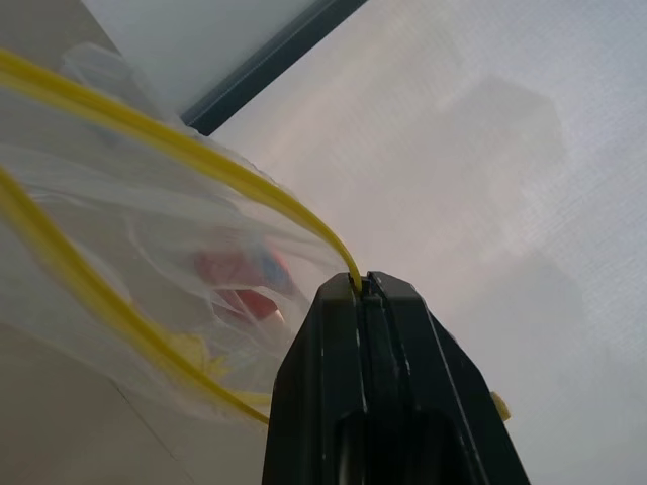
### So which is further, the point at (205, 88) or the point at (393, 374)?
point at (205, 88)

### From the point at (386, 293), how far is the point at (361, 347) (cm)? Leave out the unit.
1.4

### For this image, determine the depth of the point at (386, 293). (Unit: cm) Leave out the unit.
7.7

### Which of the point at (270, 37) and the point at (327, 299) is at the greater distance from the camera?
point at (270, 37)

### Distance of the point at (270, 37) relative to the point at (393, 374) (cm)? Leave out the unit.
81.2

### How far away from the viewer does the point at (457, 362) sit (cm)? Leave out the unit.
6.7

### From the camera, how far is the point at (361, 347) (cm)? Leave out the unit.
6.7

